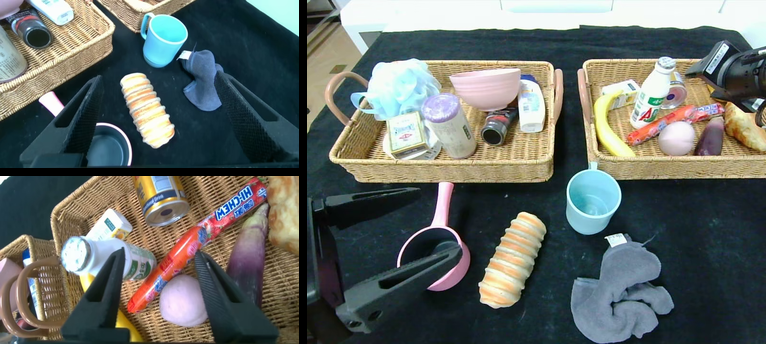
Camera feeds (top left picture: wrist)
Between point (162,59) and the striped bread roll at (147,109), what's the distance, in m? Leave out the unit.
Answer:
0.123
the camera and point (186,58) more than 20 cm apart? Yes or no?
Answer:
Yes
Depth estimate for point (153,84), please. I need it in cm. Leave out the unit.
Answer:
33.6
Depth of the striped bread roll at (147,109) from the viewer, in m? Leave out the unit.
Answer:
0.266
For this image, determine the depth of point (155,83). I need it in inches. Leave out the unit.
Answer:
13.3
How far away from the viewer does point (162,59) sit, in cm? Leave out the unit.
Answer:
33.1
